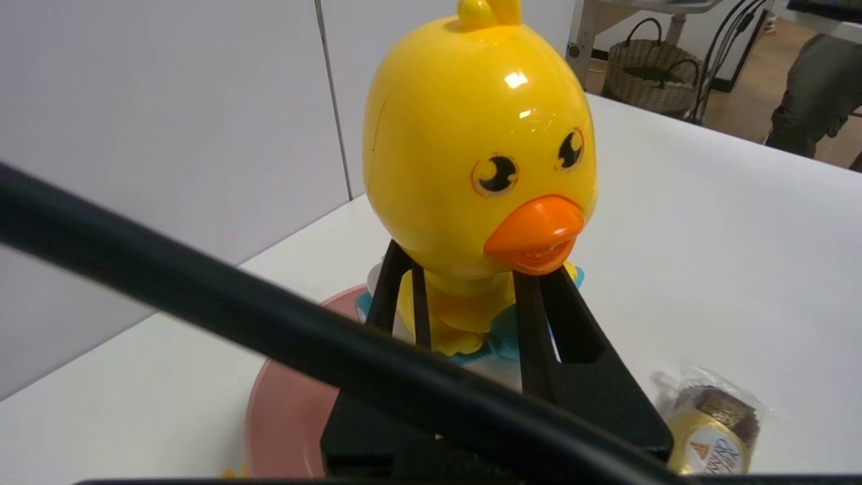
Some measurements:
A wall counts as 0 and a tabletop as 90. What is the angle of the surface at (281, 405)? 26°
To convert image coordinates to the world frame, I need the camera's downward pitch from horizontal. 42°
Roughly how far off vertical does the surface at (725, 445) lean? 70°
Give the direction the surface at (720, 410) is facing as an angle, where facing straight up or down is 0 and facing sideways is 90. 15°
